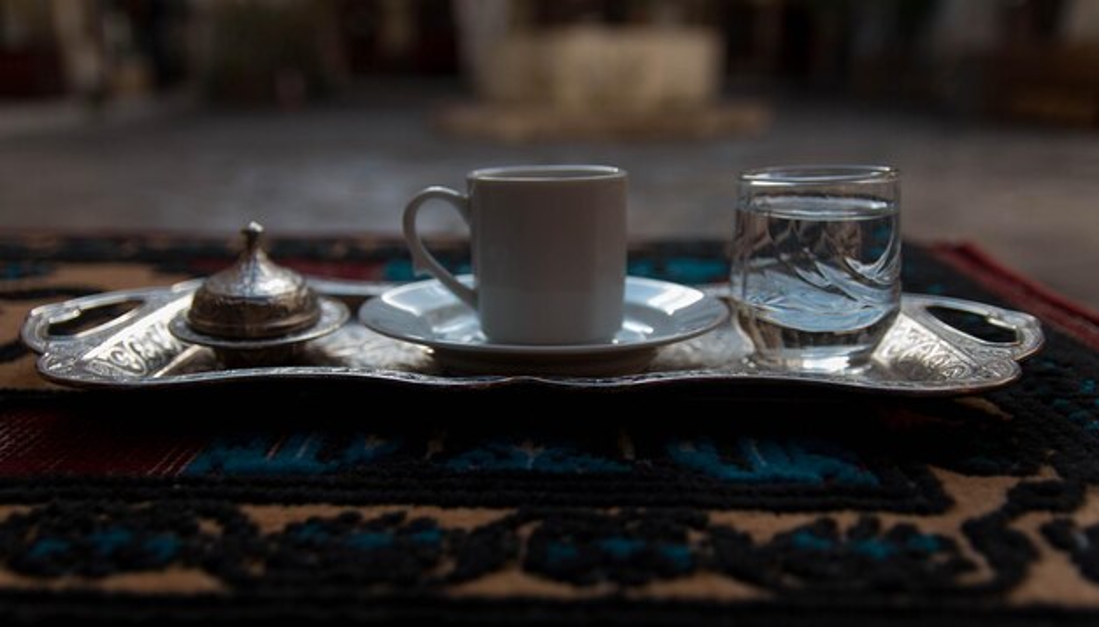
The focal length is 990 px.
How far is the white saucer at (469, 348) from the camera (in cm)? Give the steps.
Opposite edges: (360, 318), (730, 313)
Real span: about 19.2 cm
Apparent span = sqrt((730 - 360)^2 + (318 - 313)^2) = 370 px
Distance = focal length * real span / apparent span = 990 * 19.2 / 370 = 51.4 cm
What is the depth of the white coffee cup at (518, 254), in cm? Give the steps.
Opposite edges: (403, 235), (627, 235)
Real span: about 11.0 cm
Apparent span = 627 - 403 = 224 px
Distance = focal length * real span / apparent span = 990 * 11.0 / 224 = 48.6 cm
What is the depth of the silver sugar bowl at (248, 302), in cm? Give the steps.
Opposite edges: (264, 231), (169, 331)
Real span: about 6.9 cm
Apparent span = sqrt((264 - 169)^2 + (331 - 231)^2) = 138 px
Distance = focal length * real span / apparent span = 990 * 6.9 / 138 = 49.5 cm
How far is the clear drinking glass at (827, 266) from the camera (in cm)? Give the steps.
Opposite edges: (816, 166), (816, 370)
Real span: about 9.7 cm
Apparent span = 370 - 166 = 204 px
Distance = focal length * real span / apparent span = 990 * 9.7 / 204 = 47.1 cm
